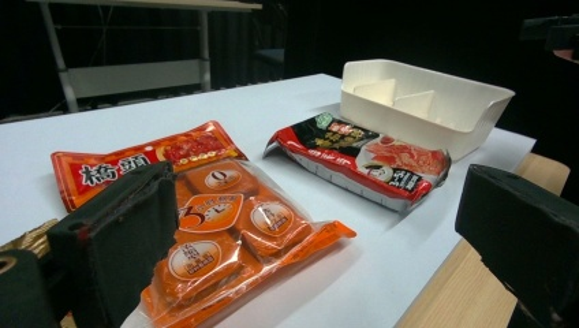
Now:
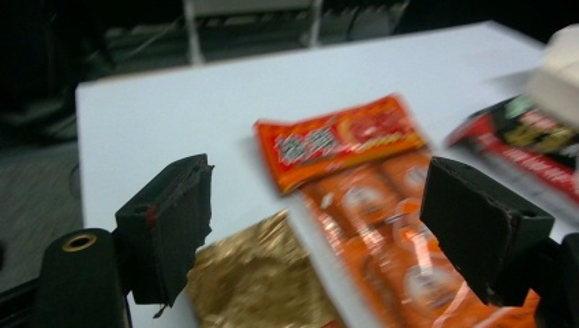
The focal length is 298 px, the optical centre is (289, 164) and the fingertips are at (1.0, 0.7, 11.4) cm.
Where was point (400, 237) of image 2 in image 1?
[181, 224]
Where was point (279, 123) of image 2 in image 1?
[85, 155]
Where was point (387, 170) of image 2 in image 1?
[191, 175]
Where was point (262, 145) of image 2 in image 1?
[59, 173]
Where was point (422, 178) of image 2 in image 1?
[225, 175]
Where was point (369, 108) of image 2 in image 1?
[188, 134]
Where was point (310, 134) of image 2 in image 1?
[122, 160]
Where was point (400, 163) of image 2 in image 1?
[207, 168]
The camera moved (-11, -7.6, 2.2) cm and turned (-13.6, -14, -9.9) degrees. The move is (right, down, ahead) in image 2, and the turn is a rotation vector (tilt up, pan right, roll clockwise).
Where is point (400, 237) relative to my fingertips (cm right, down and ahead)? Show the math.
In image 1: (181, 224)
Lens distortion: small
Without the rotation = (181, 224) rotated by (13.6, 14, 9.9) degrees = (257, 139)
Shift in x = 257 − 400 = -143 px
Pixels from centre = 257 − 289 = -32 px
Depth = (focal length × move right − pixels from centre × move ahead) / shift = (298 × (-11) − (-32) × 2.2) / (-143) = (-3278 − (-70.4)) / (-143) = -3207.6 / (-143) = 22.4 cm
Right of the camera = (x − centre x) × depth / focal length = (400 − 289) × 22.4 / 298 = 8.3 cm
Down from the camera = (y − centre y) × depth / focal length = (237 − 164) × 22.4 / 298 = 5.5 cm
Offset = (right, down, depth) − fingertips = (8.3, 5.5, 22.4) − (1.0, 0.7, 11.4) = (7.3, 4.8, 11.0) cm
Is that point where the fingertips would close? no
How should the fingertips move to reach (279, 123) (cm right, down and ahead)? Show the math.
In image 1: (85, 155)
Lens distortion: small
Without the rotation = (85, 155) rotated by (13.6, 14, 9.9) degrees = (181, 61)
Shift in x = 181 − 279 = -98 px
Pixels from centre = 181 − 289 = -108 px
Depth = (focal length × move right − pixels from centre × move ahead) / shift = (298 × (-11) − (-108) × 2.2) / (-98) = (-3278 − (-237.6)) / (-98) = -3040.4 / (-98) = 31.0 cm
Right of the camera = (x − centre x) × depth / focal length = (279 − 289) × 31.0 / 298 = -1.0 cm
Down from the camera = (y − centre y) × depth / focal length = (123 − 164) × 31.0 / 298 = -4.3 cm
Offset = (right, down, depth) − fingertips = (-1.0, -4.3, 31.0) − (1.0, 0.7, 11.4) = (-2.0, -5.0, 19.6) cm
Is that point where the fingertips would close? no
